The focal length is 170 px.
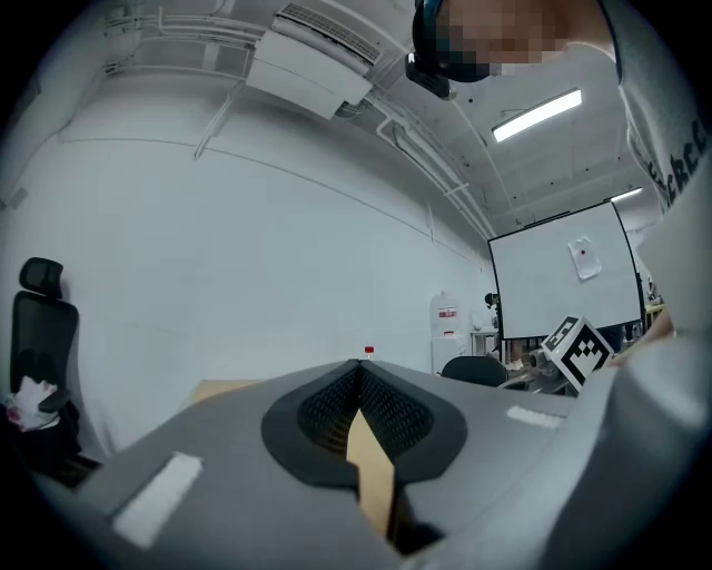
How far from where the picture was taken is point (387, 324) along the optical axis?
1322 mm

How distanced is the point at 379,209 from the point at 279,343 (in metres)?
1.411

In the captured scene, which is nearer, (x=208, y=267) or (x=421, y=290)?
(x=208, y=267)

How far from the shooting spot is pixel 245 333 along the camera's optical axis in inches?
28.98

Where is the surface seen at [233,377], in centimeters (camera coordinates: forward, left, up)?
(64.5, 60.2, -46.8)

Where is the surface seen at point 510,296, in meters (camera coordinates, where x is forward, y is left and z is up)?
(1.053, -1.212, -0.115)

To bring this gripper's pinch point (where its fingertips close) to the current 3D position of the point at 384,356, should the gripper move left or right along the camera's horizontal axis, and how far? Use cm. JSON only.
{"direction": "right", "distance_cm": 21.0}

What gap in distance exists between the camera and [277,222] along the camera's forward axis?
94.1 cm

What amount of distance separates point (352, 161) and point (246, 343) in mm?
1746

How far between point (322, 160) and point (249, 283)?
1.166 m

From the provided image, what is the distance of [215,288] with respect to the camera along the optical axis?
686 mm

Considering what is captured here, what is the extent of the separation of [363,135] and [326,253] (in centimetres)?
169.4

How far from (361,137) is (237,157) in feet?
4.911

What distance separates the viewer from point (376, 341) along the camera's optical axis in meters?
1.225

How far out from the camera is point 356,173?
1.466 meters

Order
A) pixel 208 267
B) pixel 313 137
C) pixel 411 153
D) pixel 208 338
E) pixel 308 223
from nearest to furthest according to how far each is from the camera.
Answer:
pixel 208 338
pixel 208 267
pixel 308 223
pixel 313 137
pixel 411 153

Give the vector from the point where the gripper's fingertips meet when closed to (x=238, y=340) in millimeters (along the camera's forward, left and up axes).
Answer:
(600, 592, -234)

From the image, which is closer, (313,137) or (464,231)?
(313,137)

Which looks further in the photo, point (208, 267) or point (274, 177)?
point (274, 177)

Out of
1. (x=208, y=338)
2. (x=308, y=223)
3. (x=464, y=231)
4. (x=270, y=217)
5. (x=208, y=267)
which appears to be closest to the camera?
(x=208, y=338)

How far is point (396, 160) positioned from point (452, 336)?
2342 mm

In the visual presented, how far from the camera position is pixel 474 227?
8.762ft

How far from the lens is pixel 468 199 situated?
2.011 metres

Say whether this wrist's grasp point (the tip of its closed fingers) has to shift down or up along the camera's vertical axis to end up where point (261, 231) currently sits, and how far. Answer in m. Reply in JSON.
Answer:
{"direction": "up", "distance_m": 0.350}

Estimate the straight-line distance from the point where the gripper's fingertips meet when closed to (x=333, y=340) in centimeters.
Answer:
97.6

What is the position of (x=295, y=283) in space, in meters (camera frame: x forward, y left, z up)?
(0.948, 0.357, -0.007)

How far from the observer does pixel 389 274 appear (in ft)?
4.759
